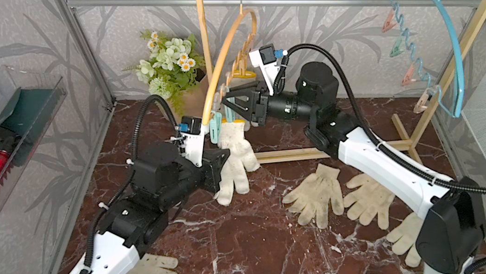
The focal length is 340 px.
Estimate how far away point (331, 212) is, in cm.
94.9
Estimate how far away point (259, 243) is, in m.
0.895
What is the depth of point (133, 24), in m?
1.045
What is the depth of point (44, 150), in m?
0.915
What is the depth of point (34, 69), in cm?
87.6
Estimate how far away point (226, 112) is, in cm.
70.2
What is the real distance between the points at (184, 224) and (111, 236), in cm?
44.1
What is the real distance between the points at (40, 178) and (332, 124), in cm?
76.9
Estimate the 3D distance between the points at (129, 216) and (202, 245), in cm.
40.8
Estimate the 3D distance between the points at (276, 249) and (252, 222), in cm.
9.6
